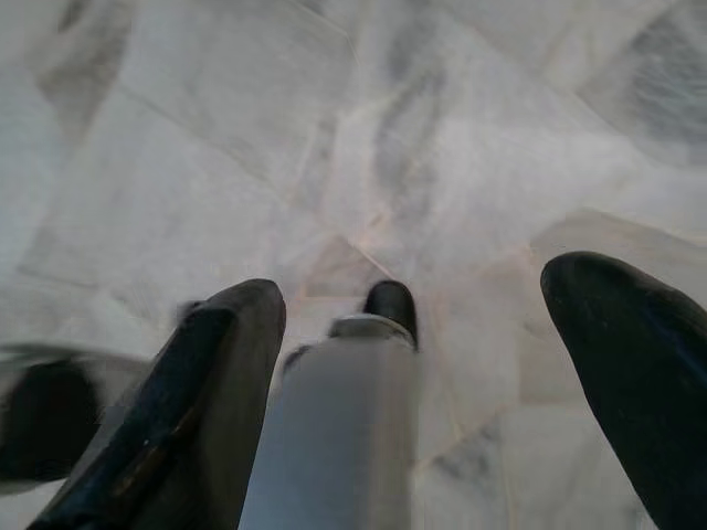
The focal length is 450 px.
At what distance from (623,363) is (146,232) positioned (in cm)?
69.5

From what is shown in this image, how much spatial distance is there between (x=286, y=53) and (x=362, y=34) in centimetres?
10.9

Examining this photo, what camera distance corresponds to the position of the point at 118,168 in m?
0.671

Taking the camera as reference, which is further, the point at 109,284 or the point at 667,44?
the point at 109,284

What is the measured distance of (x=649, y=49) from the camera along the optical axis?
55.8 cm

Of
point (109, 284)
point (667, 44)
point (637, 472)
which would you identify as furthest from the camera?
point (109, 284)

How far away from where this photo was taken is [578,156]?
579mm

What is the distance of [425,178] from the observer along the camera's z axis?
1.989 ft

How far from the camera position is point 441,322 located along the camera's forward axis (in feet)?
2.022

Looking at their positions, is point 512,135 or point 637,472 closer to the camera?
point 637,472

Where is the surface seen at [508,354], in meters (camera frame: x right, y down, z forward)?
(0.215, 0.131, 0.606)

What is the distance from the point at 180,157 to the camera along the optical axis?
0.652m

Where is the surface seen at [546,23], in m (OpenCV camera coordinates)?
(0.252, -0.306, 0.571)

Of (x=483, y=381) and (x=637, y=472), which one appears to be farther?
(x=483, y=381)

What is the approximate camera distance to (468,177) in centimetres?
59.8

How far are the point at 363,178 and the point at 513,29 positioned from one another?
0.274 metres

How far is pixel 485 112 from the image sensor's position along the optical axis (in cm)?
59.0

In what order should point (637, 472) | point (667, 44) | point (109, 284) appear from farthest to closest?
point (109, 284)
point (667, 44)
point (637, 472)

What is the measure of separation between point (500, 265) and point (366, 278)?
0.606ft

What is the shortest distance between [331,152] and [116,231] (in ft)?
1.156

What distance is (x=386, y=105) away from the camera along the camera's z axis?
606 millimetres

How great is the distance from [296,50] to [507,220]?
0.374m

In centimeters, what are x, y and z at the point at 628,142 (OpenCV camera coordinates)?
(35.8, -15.1, 57.0)
